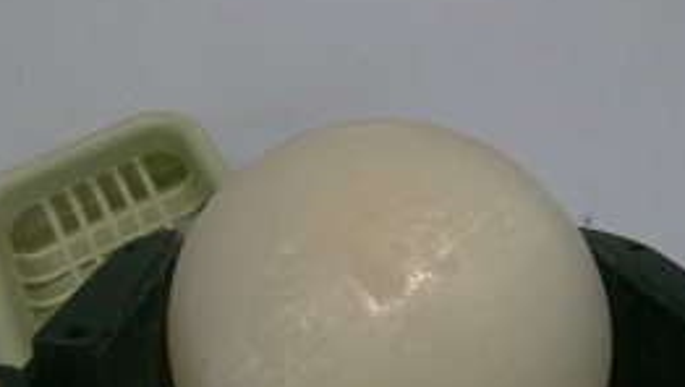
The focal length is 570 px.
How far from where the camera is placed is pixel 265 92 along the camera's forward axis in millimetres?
252

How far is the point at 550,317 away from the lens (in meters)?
0.074

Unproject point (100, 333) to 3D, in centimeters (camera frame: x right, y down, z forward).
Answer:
(-2.9, 1.7, 6.5)

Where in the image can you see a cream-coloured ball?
[385, 333]

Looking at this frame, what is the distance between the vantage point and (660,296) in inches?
3.04

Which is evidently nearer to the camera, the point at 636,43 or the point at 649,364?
the point at 649,364

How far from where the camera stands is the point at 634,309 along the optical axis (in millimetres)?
81

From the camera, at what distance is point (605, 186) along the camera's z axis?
22.8 cm

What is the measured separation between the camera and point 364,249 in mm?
74

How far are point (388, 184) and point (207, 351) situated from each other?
0.109 feet

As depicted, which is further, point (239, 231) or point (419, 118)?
point (419, 118)

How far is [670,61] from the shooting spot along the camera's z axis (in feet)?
0.878

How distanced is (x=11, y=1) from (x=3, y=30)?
2.1cm

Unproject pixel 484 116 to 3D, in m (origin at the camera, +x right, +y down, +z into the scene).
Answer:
(0.060, -0.032, 0.247)

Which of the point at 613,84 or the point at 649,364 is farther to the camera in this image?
the point at 613,84

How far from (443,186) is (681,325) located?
0.035 metres

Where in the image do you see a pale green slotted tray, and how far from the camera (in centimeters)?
(90, 226), 19.5 centimeters

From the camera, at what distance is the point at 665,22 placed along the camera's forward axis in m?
0.281

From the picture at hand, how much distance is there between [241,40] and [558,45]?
147 millimetres
